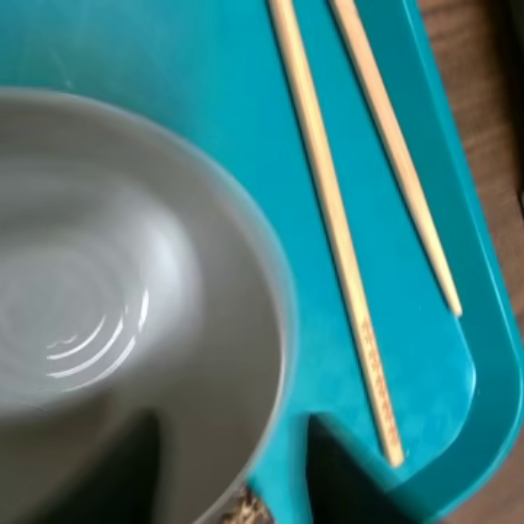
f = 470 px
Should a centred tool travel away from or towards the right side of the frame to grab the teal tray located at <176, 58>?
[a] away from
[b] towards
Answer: a
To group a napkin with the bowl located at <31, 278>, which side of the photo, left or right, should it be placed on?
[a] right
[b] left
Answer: b
